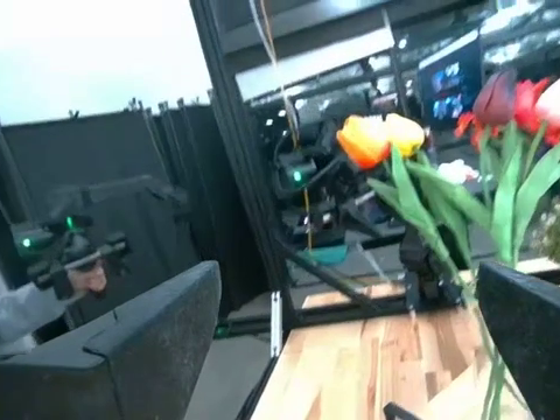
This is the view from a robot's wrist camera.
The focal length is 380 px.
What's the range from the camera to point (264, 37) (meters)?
3.451 meters
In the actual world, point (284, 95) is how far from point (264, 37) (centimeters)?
53.3 centimeters
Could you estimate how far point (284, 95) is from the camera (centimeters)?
365.8 centimeters
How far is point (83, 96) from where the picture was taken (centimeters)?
285.5 centimeters
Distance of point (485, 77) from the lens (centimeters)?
114.5 centimeters
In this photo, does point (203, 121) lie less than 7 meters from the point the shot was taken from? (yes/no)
Yes
